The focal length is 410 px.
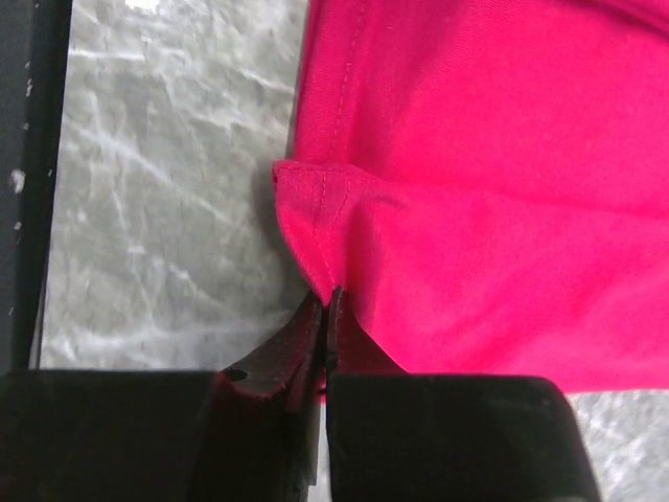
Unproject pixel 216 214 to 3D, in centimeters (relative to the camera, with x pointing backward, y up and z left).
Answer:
(-13.3, 1.1, 4.1)

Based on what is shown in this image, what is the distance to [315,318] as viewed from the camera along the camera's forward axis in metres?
0.113

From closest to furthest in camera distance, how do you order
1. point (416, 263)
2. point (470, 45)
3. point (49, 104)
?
point (49, 104)
point (470, 45)
point (416, 263)

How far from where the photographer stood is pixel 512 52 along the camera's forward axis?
0.137 meters

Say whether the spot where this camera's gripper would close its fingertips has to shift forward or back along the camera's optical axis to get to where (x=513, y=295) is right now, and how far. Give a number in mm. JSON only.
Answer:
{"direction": "forward", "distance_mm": 22}

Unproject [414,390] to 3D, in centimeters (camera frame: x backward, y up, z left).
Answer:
(-3.3, -1.1, -0.6)

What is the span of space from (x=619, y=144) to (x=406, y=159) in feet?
0.293

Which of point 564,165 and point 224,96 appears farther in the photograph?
point 564,165

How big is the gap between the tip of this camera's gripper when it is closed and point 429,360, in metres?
0.056

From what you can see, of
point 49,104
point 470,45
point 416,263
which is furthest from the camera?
point 416,263

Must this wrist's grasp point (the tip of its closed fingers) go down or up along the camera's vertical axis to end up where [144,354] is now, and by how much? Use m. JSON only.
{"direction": "down", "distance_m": 0.019}

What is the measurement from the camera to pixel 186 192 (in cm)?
12.8

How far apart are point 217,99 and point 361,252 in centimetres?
6.7

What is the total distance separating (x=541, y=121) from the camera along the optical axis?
0.148 meters

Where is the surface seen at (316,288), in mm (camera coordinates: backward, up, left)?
(-143, -14, 9)

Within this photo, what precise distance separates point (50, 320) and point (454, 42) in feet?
0.516

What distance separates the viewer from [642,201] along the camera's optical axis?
0.170 meters

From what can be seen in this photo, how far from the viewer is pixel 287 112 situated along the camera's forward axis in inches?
5.01

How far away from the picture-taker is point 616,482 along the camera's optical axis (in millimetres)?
255

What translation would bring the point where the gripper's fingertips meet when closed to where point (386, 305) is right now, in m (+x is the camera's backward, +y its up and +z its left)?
(-0.005, -0.003, -0.022)

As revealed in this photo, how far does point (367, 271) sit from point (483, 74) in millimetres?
77

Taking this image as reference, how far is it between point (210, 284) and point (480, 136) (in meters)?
0.107

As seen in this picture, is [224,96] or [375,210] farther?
[375,210]

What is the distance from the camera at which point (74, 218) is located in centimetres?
12.3

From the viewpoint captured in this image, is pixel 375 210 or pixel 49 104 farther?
pixel 375 210

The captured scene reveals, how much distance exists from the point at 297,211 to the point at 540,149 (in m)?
0.094

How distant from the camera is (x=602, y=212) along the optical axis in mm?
166
